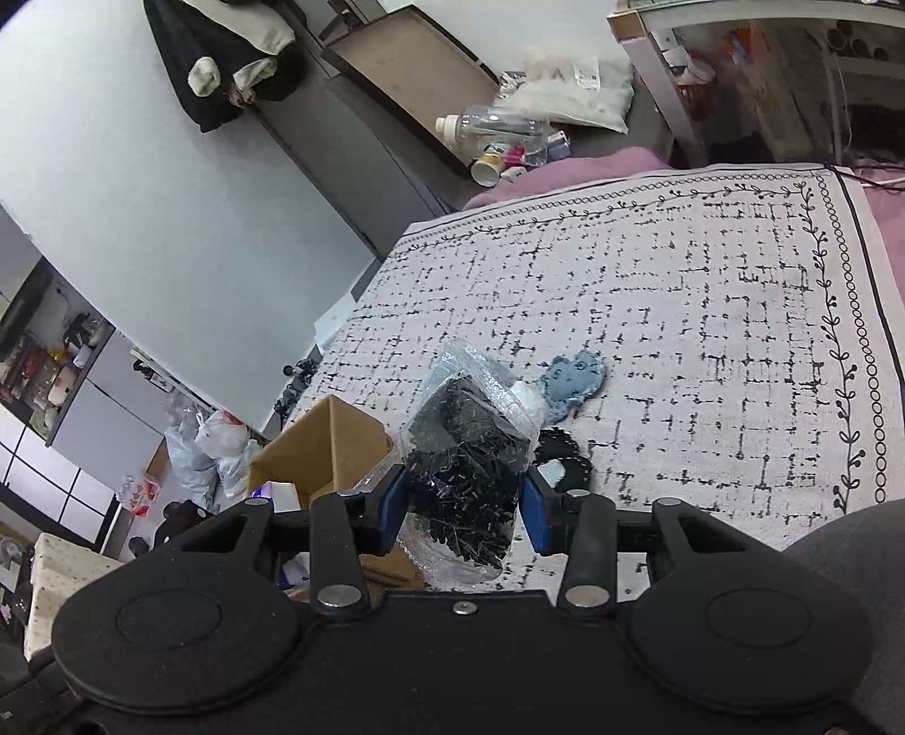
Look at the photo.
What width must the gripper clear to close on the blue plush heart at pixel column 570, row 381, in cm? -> 5.9 centimeters
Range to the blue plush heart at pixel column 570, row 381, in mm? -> 349 millimeters
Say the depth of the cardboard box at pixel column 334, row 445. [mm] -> 351 millimeters
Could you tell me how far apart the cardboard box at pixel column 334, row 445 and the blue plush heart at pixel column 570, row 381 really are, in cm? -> 20.9 centimeters
